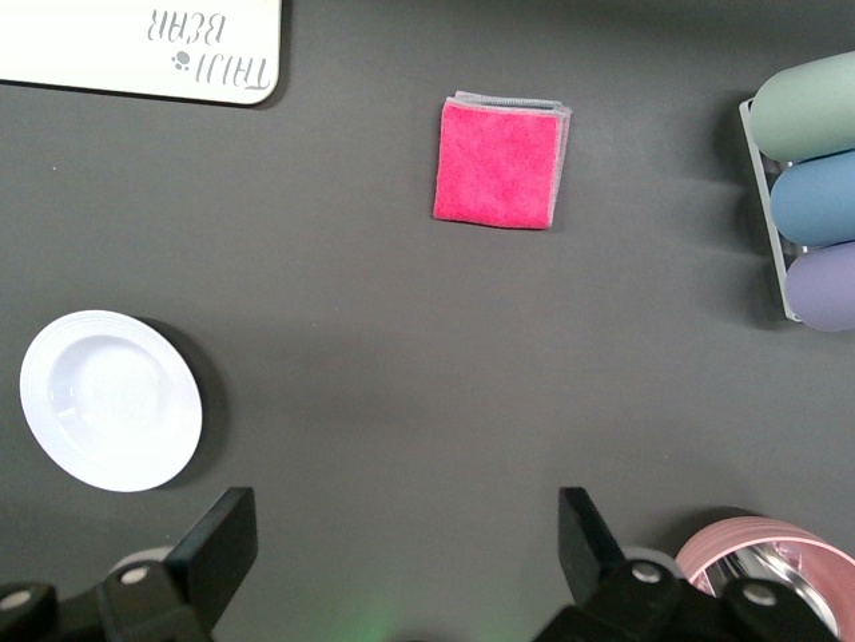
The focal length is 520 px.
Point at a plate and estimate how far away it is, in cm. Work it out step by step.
Pixel: (111, 401)
Endpoints: (41, 331), (180, 470)
Size in the image = √((180 − 41)² + (470 − 331)²) = 197 px
True size ≈ 22.1 cm
Distance = focal length × true size / size in the image = 520 × 22.1 / 197 = 58.3 cm
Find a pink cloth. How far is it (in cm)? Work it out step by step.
Pixel: (500, 150)
Endpoints: (494, 226), (507, 100)
Size in the image = √((507 − 494)² + (226 − 100)²) = 127 px
True size ≈ 12.3 cm
Distance = focal length × true size / size in the image = 520 × 12.3 / 127 = 50.4 cm
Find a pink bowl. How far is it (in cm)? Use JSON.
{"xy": [826, 567], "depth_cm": 53.0}
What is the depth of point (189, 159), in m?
0.556
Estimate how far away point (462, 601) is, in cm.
63.3
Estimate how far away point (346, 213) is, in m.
0.550
